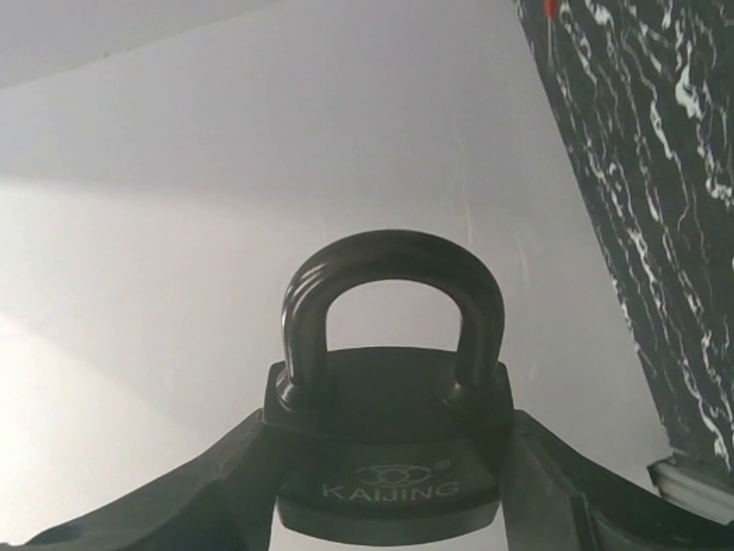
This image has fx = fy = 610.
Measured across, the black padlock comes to 54 mm.
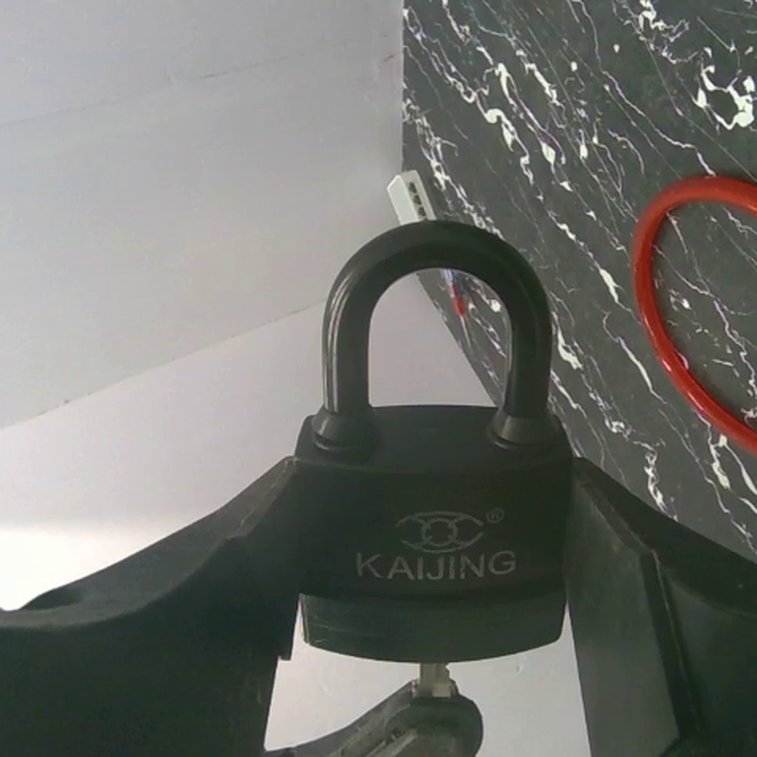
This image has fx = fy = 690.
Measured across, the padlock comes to 55 mm.
